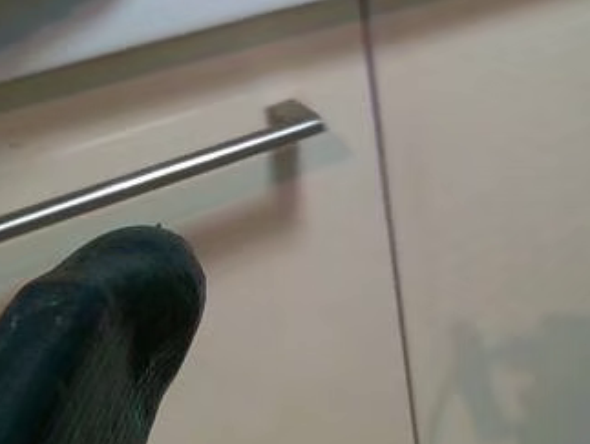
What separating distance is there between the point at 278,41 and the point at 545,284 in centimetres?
26.3

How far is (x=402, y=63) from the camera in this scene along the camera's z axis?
0.36 m

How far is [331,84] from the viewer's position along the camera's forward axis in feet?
1.16

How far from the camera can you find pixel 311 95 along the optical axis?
13.84 inches

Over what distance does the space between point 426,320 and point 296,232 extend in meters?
0.12

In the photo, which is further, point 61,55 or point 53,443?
point 61,55

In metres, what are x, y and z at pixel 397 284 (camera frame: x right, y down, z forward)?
(0.060, 0.036, 0.431)

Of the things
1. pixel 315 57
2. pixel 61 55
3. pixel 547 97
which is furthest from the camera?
pixel 547 97

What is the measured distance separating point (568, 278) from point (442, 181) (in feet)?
0.48

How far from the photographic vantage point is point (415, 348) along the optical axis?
1.499 feet

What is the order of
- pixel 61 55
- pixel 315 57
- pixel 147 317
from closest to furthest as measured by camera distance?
pixel 147 317, pixel 61 55, pixel 315 57

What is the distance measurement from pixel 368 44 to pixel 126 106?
11.8cm

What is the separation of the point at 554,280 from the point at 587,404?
144mm

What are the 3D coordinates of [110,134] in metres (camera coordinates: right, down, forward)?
(-0.077, -0.037, 0.316)

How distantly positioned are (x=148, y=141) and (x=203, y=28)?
0.06m

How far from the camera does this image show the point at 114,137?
0.32 metres

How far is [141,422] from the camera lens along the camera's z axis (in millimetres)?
91

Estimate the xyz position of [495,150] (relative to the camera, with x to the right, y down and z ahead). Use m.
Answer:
(0.115, -0.041, 0.416)

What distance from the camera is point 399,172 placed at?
39.3cm

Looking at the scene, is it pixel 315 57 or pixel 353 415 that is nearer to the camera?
pixel 315 57

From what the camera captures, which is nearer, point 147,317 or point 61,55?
point 147,317

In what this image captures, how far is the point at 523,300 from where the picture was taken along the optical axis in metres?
0.48

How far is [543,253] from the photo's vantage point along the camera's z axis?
0.47m
